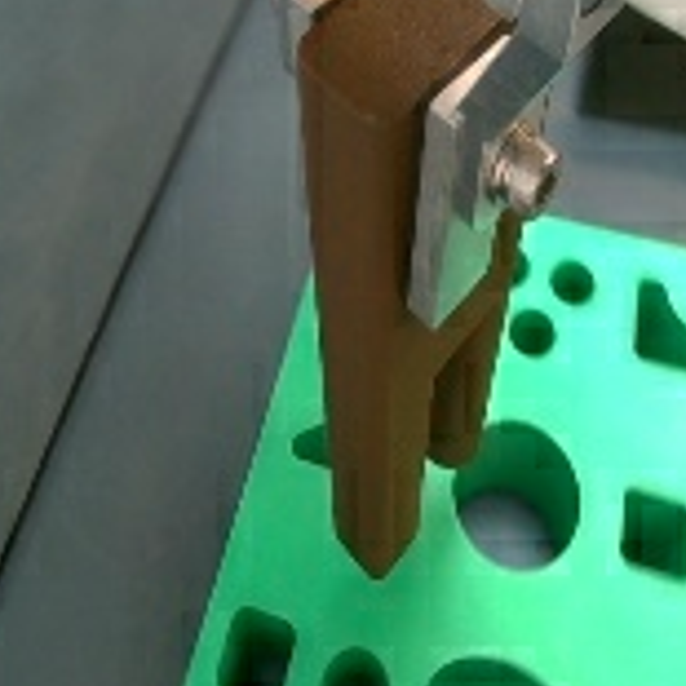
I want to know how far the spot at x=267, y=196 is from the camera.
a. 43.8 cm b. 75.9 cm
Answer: a
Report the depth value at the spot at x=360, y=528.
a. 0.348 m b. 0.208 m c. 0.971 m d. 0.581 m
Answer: b
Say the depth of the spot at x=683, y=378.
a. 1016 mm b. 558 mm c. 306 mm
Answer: c
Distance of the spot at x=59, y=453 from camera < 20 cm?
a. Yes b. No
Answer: b
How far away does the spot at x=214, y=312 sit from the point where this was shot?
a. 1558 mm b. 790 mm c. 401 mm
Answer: c
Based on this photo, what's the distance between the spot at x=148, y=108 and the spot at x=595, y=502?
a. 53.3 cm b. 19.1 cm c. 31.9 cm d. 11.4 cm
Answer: c
